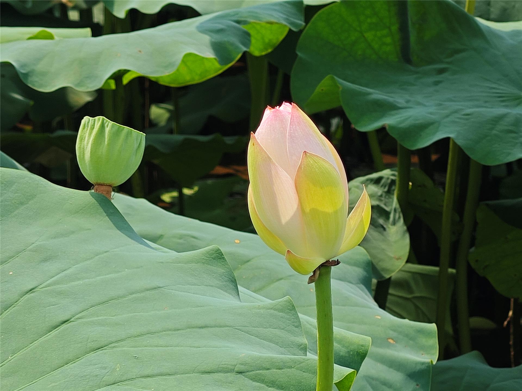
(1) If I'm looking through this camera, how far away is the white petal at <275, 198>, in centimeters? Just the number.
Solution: 61.7
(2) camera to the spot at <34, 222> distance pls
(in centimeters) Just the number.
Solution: 85.2
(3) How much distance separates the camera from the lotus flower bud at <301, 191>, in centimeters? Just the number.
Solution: 61.2
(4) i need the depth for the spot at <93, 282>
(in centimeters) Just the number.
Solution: 79.1
